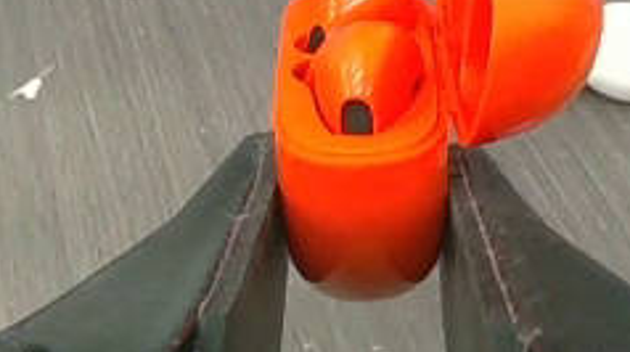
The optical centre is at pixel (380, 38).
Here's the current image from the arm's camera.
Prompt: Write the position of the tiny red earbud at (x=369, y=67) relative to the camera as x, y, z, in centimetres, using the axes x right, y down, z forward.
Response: (-0.1, 0.3, 11.8)

